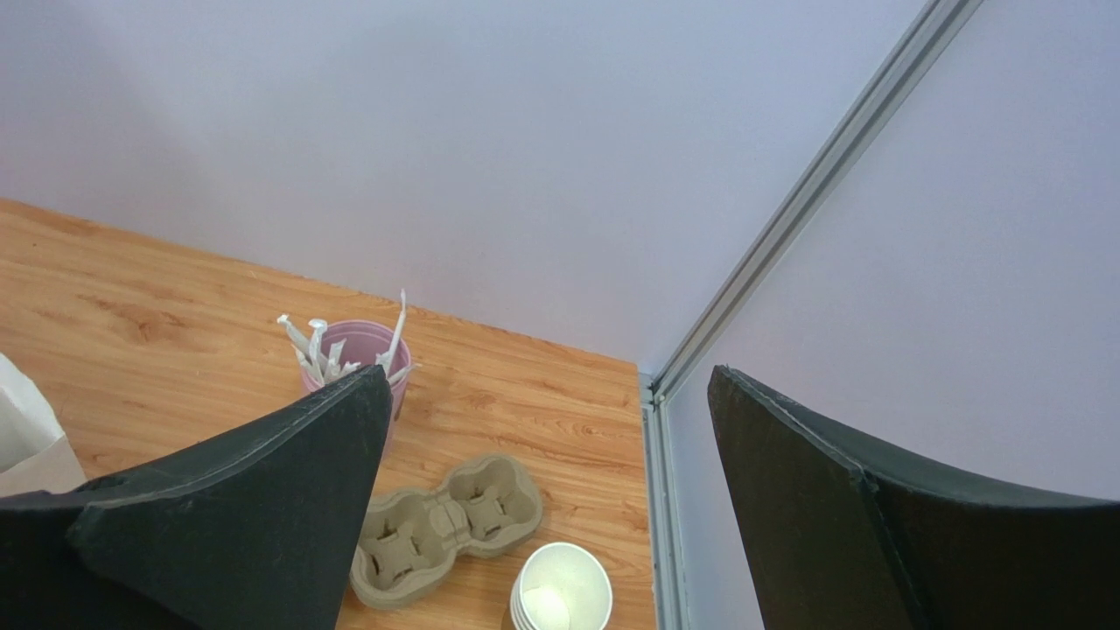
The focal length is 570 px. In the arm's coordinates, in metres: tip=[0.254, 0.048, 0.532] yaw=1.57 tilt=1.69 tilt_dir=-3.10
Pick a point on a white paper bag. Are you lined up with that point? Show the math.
White paper bag: at (40, 466)
Spot straight below the gripper: below the picture
Offset right in the picture ≈ -0.236 m
Offset up in the picture ≈ 0.082 m
Picture right, in the arm's axes = (cos(yaw), sin(yaw)) = (cos(1.57), sin(1.57)) = (0.001, 1.000)
Picture up, in the arm's axes = (-sin(yaw), cos(yaw)) = (-1.000, 0.001)
Move = offset right × picture right + offset up × picture up = -0.236 × (0.001, 1.000) + 0.082 × (-1.000, 0.001) = (-0.082, -0.236) m
Goal = tip + move = (0.254, 0.048) + (-0.082, -0.236) = (0.172, -0.188) m
Length of the move = √((-0.082)² + (-0.236)²) = 0.250 m
Lined up (within 0.02 m)? 0.250 ≥ 0.02, so no
